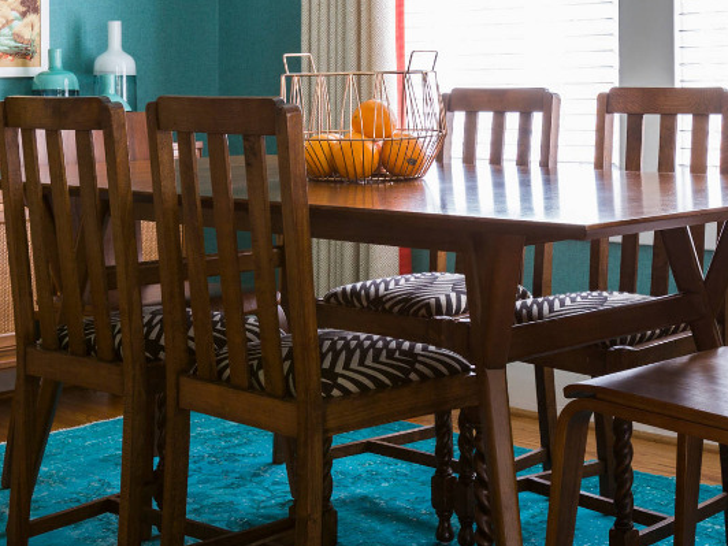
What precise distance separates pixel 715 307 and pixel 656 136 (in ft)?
3.96

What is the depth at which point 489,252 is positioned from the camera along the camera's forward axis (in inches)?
85.7

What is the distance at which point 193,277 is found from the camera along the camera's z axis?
2.30 meters

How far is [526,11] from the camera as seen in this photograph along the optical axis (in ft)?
13.9

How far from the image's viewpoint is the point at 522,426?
13.7 feet

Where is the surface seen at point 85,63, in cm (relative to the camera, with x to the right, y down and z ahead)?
(-99, -75, 479)

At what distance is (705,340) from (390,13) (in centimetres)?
213

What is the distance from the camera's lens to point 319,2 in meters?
4.69

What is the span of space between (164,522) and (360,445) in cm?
82

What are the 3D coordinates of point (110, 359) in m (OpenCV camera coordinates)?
(-0.48, 0.16, 2.61)

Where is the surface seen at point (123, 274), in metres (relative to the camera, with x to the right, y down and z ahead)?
(-0.44, 0.00, 2.48)

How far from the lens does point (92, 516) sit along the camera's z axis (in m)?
2.99

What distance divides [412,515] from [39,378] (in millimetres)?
950

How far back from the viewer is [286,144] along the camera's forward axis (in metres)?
2.04

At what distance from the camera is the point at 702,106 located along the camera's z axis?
2942mm

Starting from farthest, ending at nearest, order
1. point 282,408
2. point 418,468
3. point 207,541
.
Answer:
1. point 418,468
2. point 207,541
3. point 282,408

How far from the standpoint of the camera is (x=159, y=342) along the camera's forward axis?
257cm

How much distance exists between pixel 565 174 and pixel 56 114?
109 cm

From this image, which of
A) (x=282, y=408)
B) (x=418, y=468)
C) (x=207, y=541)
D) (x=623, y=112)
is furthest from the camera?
(x=418, y=468)

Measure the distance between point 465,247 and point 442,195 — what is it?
20 cm

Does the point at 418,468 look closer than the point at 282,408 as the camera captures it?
No

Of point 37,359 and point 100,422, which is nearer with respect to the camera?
point 37,359

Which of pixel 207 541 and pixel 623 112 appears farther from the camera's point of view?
pixel 623 112
